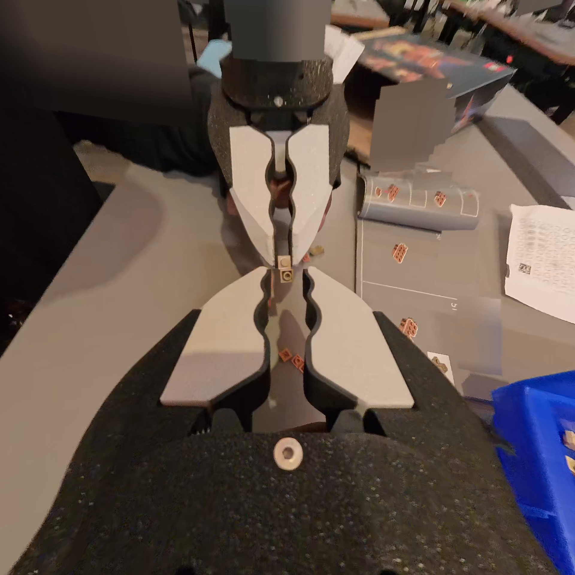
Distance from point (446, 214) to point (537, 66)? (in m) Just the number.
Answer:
2.615
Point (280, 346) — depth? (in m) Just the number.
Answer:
0.201
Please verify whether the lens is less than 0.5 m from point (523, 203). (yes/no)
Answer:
Yes
